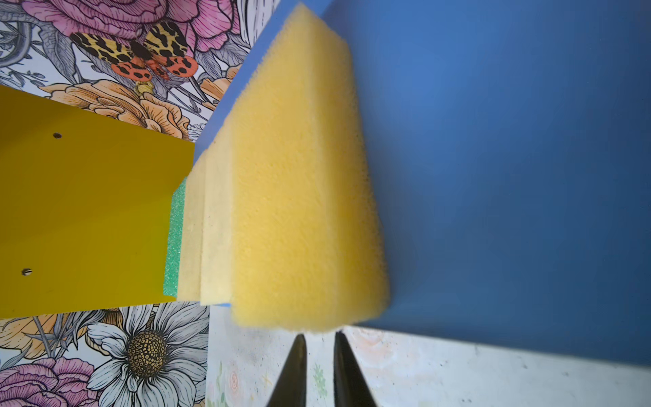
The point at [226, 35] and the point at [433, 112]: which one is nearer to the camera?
The point at [433, 112] is in front.

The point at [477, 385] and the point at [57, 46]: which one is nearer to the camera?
The point at [477, 385] is in front.

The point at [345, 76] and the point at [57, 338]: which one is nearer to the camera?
The point at [345, 76] is in front.

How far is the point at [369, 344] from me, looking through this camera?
About 24.0cm from the camera.

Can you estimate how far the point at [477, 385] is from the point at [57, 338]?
~73.8cm

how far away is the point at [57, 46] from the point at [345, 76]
Around 47.9cm, point to point.

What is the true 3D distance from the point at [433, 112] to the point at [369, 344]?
Looks like 23.5cm.

